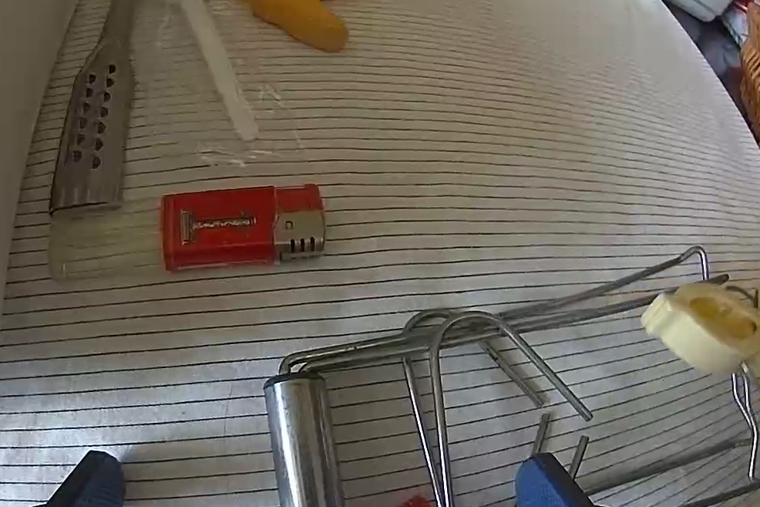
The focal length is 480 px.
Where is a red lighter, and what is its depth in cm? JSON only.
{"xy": [265, 224], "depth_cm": 13.2}
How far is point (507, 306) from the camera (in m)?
0.14
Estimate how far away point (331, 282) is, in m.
0.14
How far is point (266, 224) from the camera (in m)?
0.13
